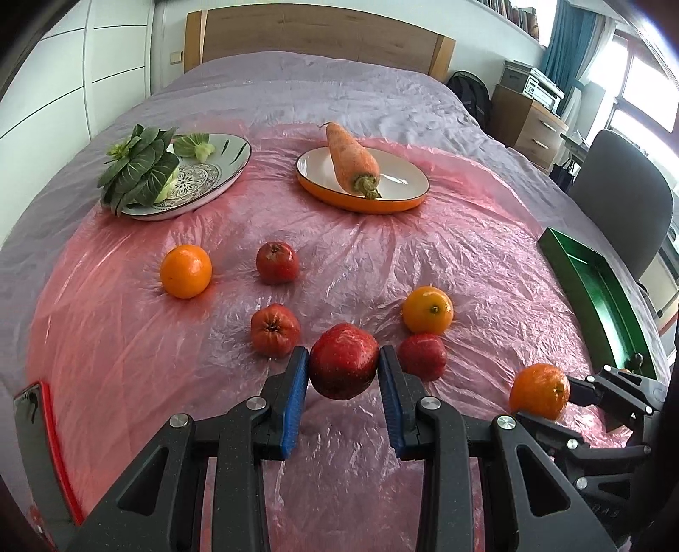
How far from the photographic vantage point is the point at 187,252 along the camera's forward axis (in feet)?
0.523

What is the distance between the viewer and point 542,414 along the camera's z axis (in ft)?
0.350

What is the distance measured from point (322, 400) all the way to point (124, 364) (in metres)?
0.132

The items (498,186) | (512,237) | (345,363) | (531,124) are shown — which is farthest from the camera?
(531,124)

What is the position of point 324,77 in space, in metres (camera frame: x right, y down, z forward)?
(-0.064, -0.828, 0.786)

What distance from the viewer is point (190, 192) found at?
0.265 metres

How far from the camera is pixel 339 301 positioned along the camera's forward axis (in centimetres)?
18.6

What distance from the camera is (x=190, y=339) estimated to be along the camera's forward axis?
146mm

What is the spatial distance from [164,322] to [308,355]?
0.110 meters

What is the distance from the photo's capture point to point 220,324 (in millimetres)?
159

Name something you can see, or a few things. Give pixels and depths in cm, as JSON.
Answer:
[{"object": "pink plastic sheet", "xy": [446, 254], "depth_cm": 22.3}, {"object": "red apple", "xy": [343, 367], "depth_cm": 10.6}]

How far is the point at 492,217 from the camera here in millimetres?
300

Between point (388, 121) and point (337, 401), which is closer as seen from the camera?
point (337, 401)

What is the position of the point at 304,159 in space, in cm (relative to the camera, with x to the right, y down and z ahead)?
(-4.8, -16.6, 30.9)

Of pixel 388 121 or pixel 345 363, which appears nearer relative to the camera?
pixel 345 363

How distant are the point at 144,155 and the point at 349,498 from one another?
333mm

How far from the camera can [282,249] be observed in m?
0.180

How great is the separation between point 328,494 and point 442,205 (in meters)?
0.316
